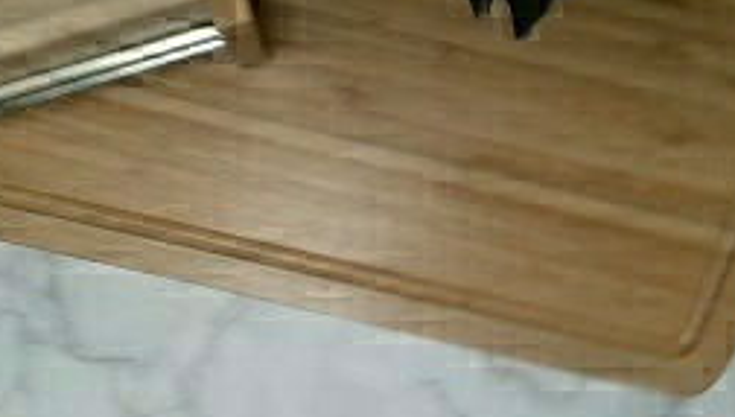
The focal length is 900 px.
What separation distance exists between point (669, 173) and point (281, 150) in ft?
0.549

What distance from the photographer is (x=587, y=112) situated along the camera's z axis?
1.292 feet

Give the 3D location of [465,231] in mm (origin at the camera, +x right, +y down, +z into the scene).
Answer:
(42, 10, 393)

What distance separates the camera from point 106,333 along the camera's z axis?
40.5 centimetres

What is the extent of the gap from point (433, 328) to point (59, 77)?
0.188 m

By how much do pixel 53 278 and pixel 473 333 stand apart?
0.189 m

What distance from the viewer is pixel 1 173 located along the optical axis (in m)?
0.387

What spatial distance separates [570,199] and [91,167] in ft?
0.683

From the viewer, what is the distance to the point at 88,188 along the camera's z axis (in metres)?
0.388

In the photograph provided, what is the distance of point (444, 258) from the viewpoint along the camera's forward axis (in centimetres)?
39.3

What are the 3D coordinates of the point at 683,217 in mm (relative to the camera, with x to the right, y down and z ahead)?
(135, 4, 392)

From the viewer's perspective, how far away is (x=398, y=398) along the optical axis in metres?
0.408

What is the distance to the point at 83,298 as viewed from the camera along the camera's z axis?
1.326 feet

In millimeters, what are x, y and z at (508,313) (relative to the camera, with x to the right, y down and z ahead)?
(61, 45, 395)

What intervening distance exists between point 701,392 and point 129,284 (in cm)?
25.5

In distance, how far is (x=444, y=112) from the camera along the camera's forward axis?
1.287 feet

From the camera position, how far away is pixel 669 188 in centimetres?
39.3

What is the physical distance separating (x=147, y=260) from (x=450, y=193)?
0.445 feet
